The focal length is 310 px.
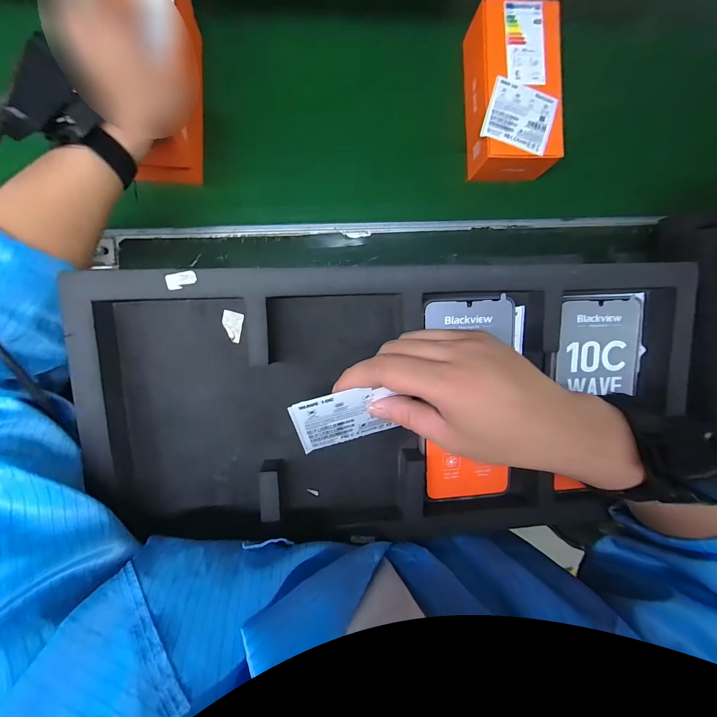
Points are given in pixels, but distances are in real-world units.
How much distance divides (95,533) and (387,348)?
212mm

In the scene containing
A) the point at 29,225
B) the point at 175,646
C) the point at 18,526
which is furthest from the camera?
the point at 29,225

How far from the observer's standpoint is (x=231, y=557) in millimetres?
196

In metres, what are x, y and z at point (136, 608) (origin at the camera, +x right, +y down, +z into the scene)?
(-0.115, 0.130, 0.160)

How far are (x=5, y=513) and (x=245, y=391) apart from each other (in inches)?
5.64

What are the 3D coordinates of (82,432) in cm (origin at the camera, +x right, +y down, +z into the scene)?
(-19.4, 5.2, 21.8)

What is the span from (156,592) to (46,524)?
0.245 feet

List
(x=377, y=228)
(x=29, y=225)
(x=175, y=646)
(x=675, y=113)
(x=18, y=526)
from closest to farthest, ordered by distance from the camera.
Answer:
(x=175, y=646)
(x=18, y=526)
(x=29, y=225)
(x=377, y=228)
(x=675, y=113)

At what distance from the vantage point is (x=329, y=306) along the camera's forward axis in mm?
252

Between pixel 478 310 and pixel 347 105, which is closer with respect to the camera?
pixel 478 310

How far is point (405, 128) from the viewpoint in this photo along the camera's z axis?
58.0cm

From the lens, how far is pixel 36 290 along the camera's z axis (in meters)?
0.218

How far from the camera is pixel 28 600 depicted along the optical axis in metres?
0.157

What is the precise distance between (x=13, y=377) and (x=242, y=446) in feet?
0.506

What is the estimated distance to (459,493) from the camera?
27.2cm

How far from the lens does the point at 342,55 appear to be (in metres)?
0.581

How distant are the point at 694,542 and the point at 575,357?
5.68 inches

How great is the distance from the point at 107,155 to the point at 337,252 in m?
0.242

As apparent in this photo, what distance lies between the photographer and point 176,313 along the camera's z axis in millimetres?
235

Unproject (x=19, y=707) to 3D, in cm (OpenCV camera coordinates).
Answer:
(-13.8, 14.2, 12.5)

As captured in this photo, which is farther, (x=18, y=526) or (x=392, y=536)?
(x=392, y=536)

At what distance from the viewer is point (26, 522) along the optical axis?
17.1cm

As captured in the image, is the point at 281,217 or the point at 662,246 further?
the point at 281,217
